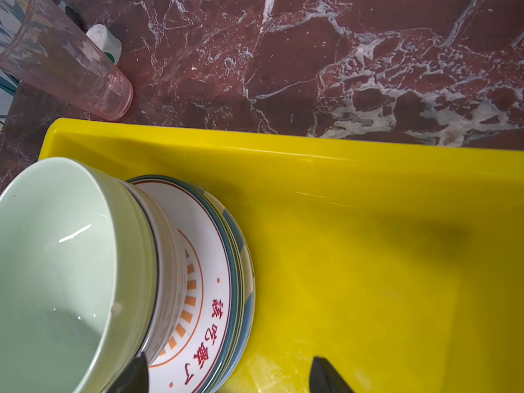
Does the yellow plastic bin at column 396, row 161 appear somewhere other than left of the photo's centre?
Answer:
Yes
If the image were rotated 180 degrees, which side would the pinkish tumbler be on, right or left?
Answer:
Right
